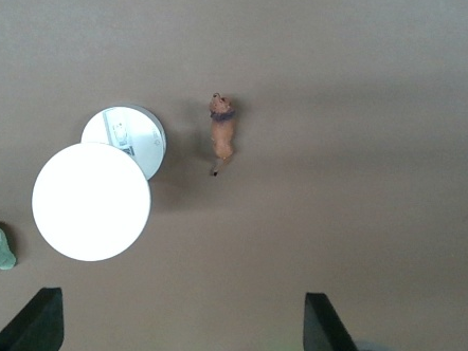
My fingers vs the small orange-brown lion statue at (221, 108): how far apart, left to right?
0.025 m right.
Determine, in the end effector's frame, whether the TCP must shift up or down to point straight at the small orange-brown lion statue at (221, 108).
Up.
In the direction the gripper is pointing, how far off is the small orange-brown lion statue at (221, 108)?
About 0.373 m.
